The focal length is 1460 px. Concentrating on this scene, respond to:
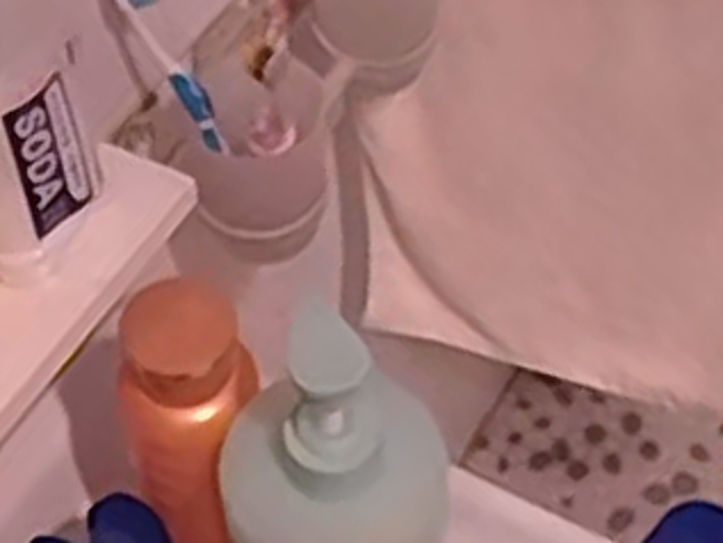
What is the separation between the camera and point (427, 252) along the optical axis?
938mm

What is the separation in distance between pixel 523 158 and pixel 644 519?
30.69 inches

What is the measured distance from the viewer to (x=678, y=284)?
2.922 ft

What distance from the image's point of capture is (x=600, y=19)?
778 mm

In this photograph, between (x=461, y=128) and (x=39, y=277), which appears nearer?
(x=39, y=277)

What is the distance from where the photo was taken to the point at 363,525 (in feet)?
1.843

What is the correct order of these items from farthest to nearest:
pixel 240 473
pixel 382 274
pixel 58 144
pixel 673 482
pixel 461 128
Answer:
1. pixel 673 482
2. pixel 382 274
3. pixel 461 128
4. pixel 240 473
5. pixel 58 144

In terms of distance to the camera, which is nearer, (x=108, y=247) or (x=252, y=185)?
(x=108, y=247)

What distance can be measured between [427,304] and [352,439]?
449 mm

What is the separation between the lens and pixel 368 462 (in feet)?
1.801

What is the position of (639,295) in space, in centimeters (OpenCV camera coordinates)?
(16.8, 1.4, 90.4)

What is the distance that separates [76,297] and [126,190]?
5.3 centimetres

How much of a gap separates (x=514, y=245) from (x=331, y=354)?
426 mm

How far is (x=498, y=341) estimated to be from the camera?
0.985m

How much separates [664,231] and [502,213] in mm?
97

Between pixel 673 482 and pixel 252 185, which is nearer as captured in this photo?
pixel 252 185

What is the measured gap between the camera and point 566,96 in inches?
32.52

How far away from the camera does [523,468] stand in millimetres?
1600

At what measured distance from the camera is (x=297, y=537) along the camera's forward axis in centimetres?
55.3

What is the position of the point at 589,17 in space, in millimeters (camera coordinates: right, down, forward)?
(121, -135, 779)

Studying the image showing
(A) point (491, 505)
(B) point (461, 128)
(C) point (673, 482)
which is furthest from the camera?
(C) point (673, 482)

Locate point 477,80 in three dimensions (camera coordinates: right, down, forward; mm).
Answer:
(66, -109, 839)

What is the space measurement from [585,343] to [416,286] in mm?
116
